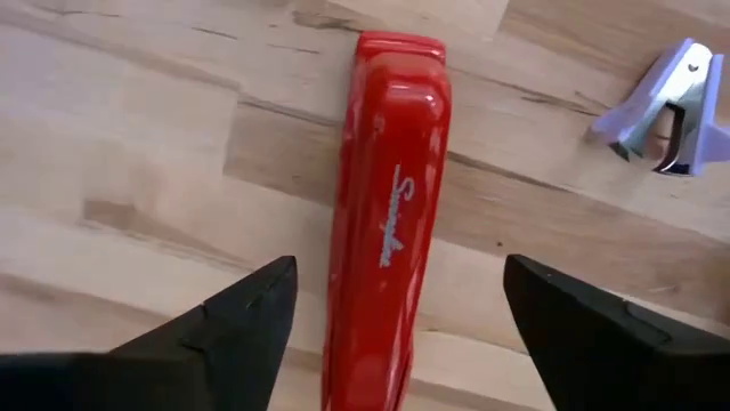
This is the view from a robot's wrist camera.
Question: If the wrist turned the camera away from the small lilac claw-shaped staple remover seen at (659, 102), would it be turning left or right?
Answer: left

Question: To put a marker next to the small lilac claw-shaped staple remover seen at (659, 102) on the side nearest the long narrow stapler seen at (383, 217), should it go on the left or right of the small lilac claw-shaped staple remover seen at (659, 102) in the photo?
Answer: left

